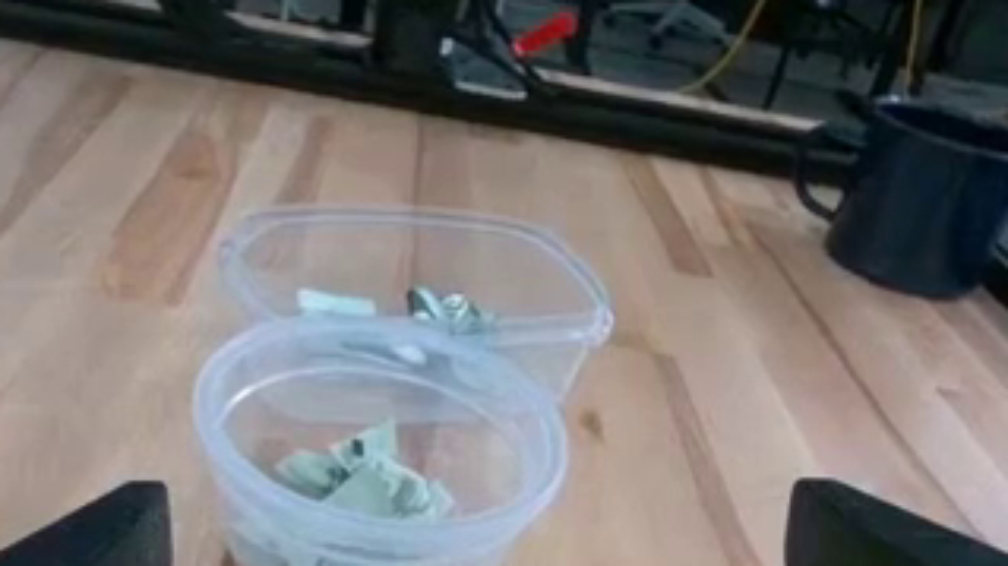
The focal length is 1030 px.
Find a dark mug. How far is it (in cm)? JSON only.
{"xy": [943, 166], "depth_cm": 55.4}
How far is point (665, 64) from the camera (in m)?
3.396
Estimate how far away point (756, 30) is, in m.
3.539
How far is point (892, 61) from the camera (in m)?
3.567
